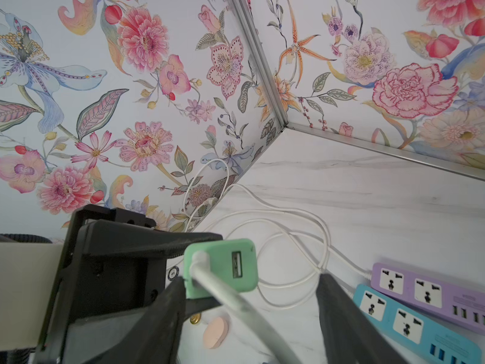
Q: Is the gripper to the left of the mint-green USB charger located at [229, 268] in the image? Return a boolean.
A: False
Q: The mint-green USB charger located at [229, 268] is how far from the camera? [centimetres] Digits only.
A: 10.4
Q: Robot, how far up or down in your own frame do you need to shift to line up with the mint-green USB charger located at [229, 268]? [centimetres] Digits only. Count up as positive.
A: +0.1
